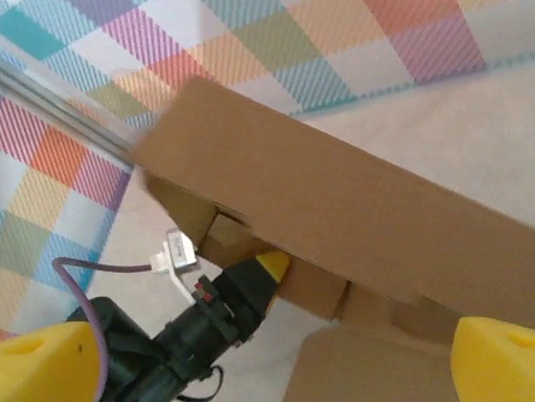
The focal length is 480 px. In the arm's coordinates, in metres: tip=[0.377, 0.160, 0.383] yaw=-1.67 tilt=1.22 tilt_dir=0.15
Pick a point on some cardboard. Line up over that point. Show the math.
Cardboard: pixel (395, 254)
Going straight down, the gripper lands: below the picture
Error right in the picture ~ 0.006 m
Error up in the picture ~ 0.049 m
Picture right, in the arm's axes = (cos(yaw), sin(yaw)) = (cos(-1.67), sin(-1.67)) = (-0.099, -0.995)
Picture up, in the arm's axes = (-sin(yaw), cos(yaw)) = (0.995, -0.099)
Move = error right * picture right + error up * picture up = 0.006 * (-0.099, -0.995) + 0.049 * (0.995, -0.099) = (0.048, -0.011) m
Goal = tip + move = (0.377, 0.160) + (0.048, -0.011) = (0.425, 0.149) m
Distance to move = sqrt(0.048**2 + (-0.011)**2) = 0.049 m
Lined up before the move (within 0.02 m)? 0.049 >= 0.02, so no
